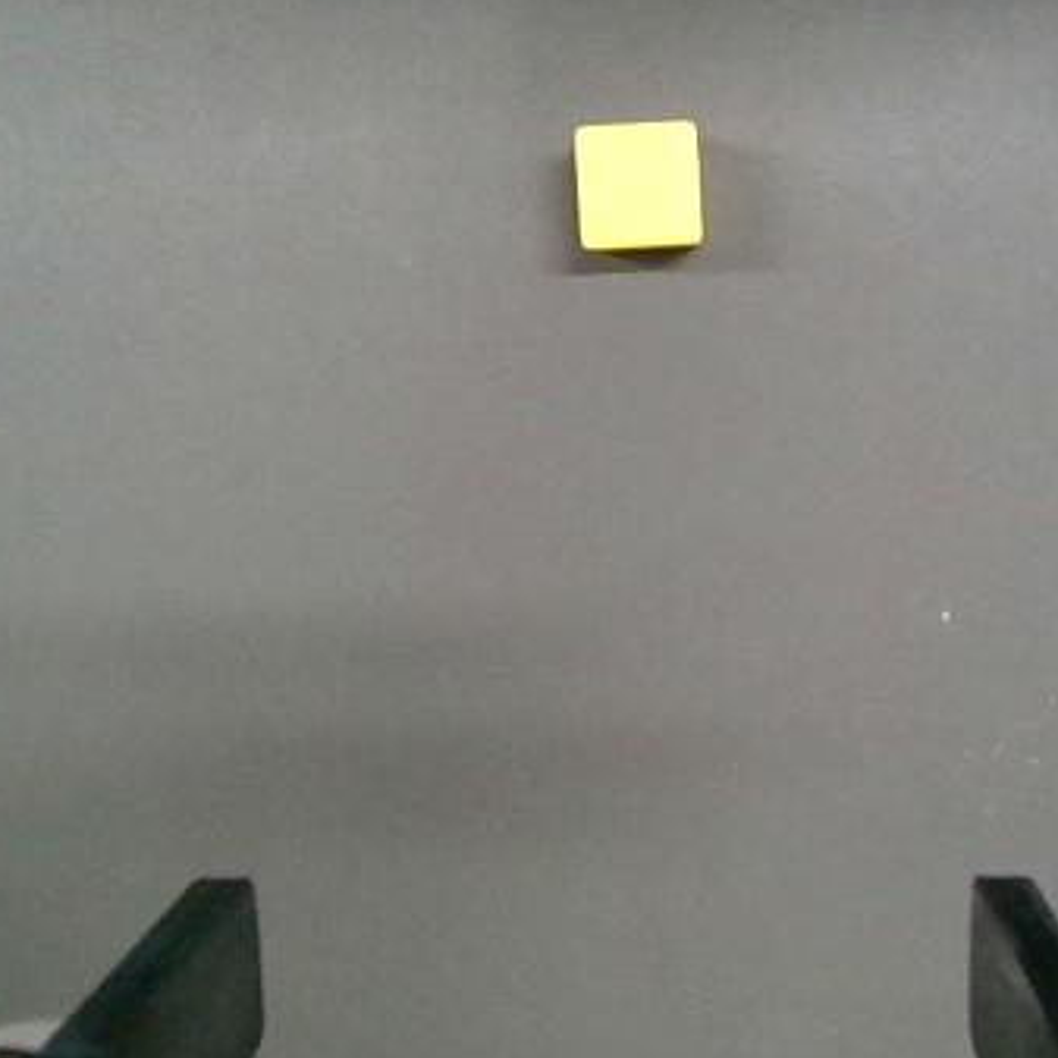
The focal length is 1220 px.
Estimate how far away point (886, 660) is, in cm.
58.6
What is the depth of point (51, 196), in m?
0.559
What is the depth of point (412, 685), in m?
0.594
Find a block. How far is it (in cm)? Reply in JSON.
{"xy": [638, 186], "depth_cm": 50.2}
